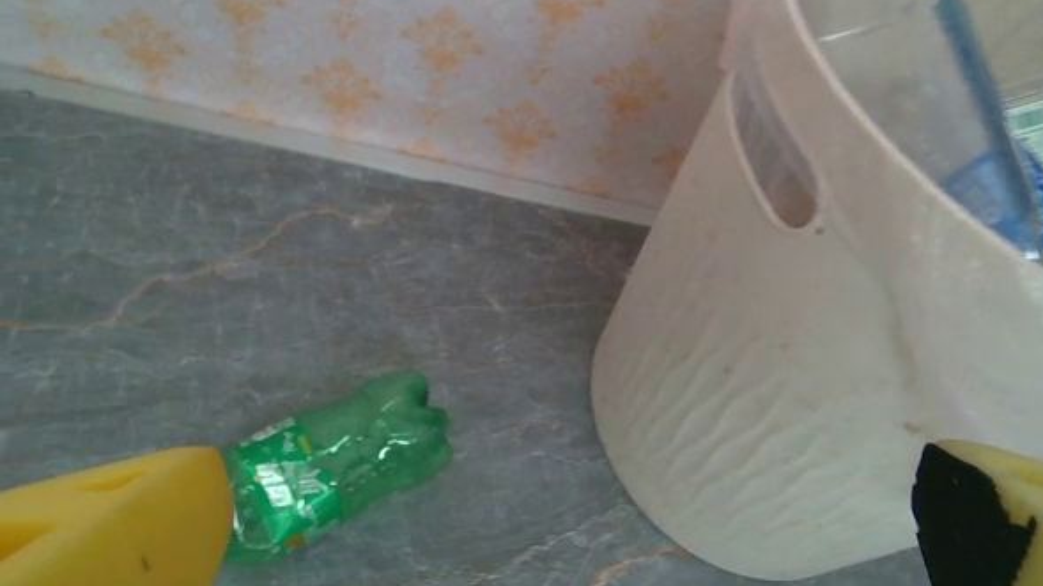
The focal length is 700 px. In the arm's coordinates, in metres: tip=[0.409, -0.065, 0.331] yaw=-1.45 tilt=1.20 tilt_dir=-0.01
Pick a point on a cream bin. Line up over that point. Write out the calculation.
Cream bin: pixel (764, 381)
Going straight down, the gripper lands: below the picture
Error right in the picture ≈ 0.128 m
Error up in the picture ≈ 0.106 m
Picture right, in the arm's axes = (cos(yaw), sin(yaw)) = (cos(-1.45), sin(-1.45)) = (0.121, -0.993)
Picture up, in the arm's axes = (-sin(yaw), cos(yaw)) = (0.993, 0.121)
Move = error right · picture right + error up · picture up = 0.128 · (0.121, -0.993) + 0.106 · (0.993, 0.121) = (0.121, -0.114) m
New position = tip + move = (0.409, -0.065) + (0.121, -0.114) = (0.530, -0.179) m
Length of the move = √(0.121² + (-0.114)²) = 0.166 m
Lined up to begin with (within 0.02 m)? 0.166 ≥ 0.02, so no
